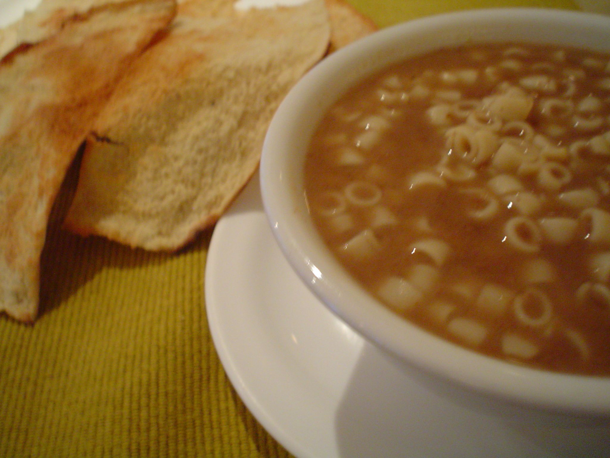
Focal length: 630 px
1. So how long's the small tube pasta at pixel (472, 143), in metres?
I'd say 0.012 metres.
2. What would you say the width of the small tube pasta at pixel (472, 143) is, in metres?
Maybe 0.007 metres.
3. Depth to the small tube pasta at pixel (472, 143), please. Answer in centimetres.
About 14.2 centimetres from the camera.
